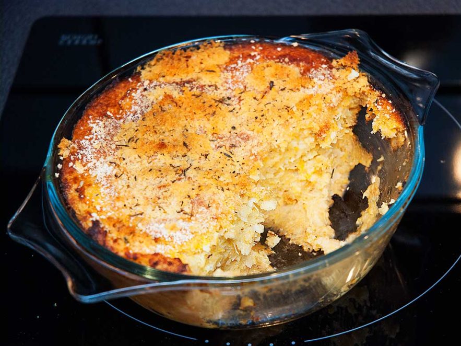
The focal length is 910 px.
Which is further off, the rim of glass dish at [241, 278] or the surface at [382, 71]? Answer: The surface at [382, 71].
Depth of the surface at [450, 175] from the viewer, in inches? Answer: 24.1 in.
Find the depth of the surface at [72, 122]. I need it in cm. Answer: 56.4 cm.
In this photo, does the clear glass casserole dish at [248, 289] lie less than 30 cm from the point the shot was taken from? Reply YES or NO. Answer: NO.
